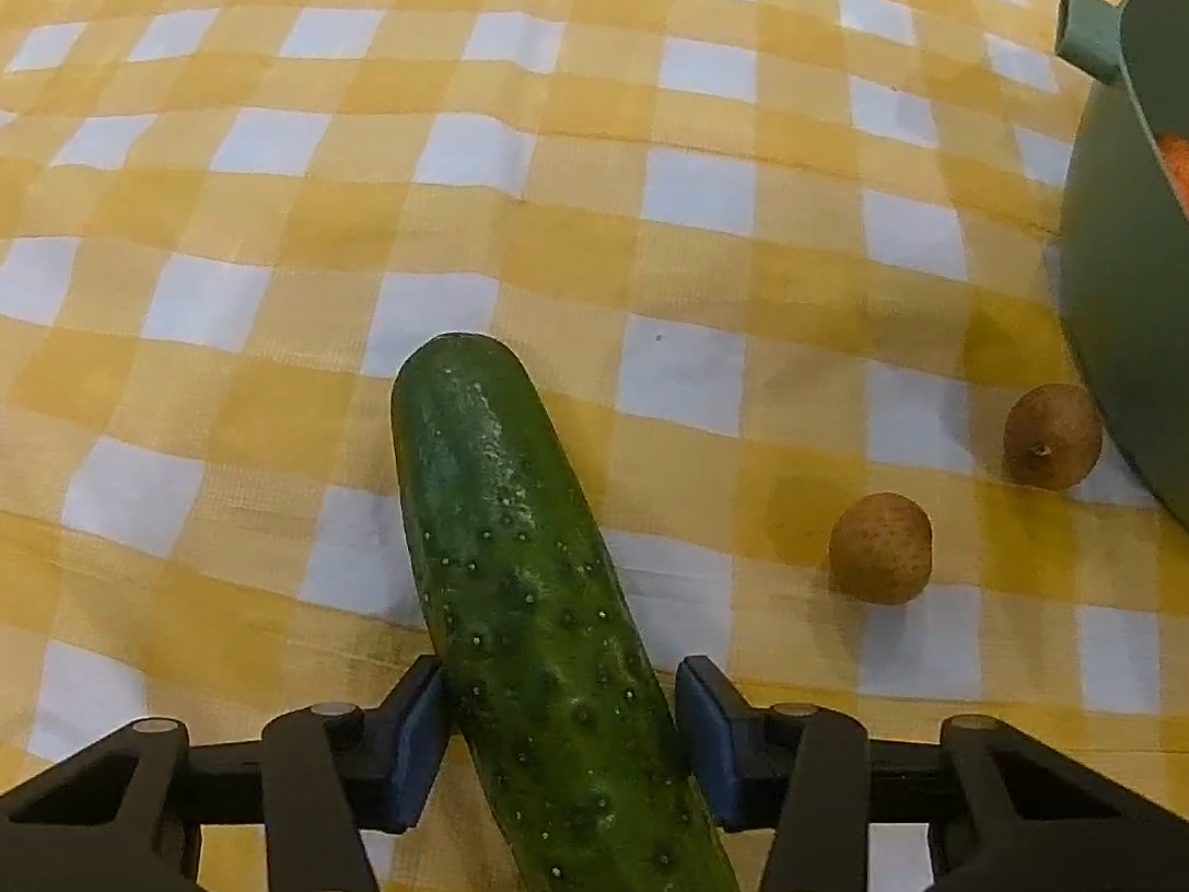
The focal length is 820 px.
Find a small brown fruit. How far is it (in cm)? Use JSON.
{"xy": [882, 544], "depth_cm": 16.4}
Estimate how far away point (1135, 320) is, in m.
0.156
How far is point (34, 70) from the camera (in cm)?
23.3
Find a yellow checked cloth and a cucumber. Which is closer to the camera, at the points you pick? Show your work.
Yellow checked cloth: at (213, 100), depth ≈ 22.4 cm
Cucumber: at (554, 687), depth ≈ 13.2 cm
Comparison: 13.2 < 22.4
Closer to the camera: cucumber
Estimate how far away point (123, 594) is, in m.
0.169
